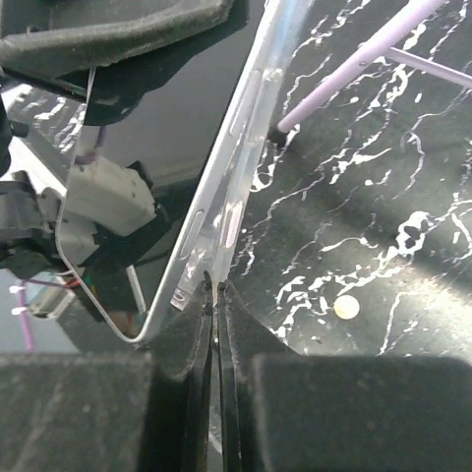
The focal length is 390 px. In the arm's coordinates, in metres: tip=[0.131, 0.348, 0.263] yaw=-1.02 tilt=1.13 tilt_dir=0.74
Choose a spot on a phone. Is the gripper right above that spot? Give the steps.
Phone: pixel (147, 171)
Going straight down, the gripper lands at: (314, 314)
Gap right in the image ≈ -0.009 m
Gap up in the image ≈ 0.035 m
Image right, in the arm's axes = (cos(yaw), sin(yaw)) = (cos(-1.02), sin(-1.02)) = (0.523, -0.852)
Image up, in the arm's axes = (-sin(yaw), cos(yaw)) = (0.852, 0.523)
Move = gap right · image right + gap up · image up = -0.009 · (0.523, -0.852) + 0.035 · (0.852, 0.523) = (0.025, 0.026) m
New position = tip + move = (0.131, 0.348) + (0.025, 0.026) = (0.156, 0.374) m
Length of the move = √(0.025² + 0.026²) = 0.036 m
Lined up (within 0.02 m)? 0.036 ≥ 0.02, so no
